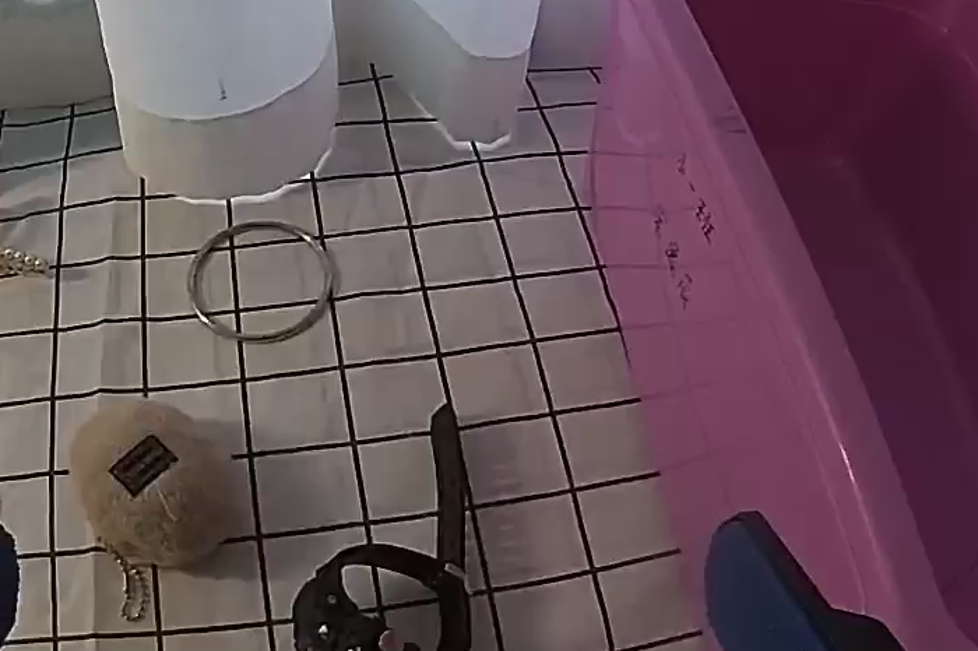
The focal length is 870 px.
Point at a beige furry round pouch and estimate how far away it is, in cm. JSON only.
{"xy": [159, 489], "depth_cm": 33.5}
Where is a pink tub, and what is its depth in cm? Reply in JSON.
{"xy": [928, 306], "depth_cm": 43.0}
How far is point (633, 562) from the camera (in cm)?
36.0
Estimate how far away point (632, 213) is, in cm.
37.5
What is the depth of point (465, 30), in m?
0.427
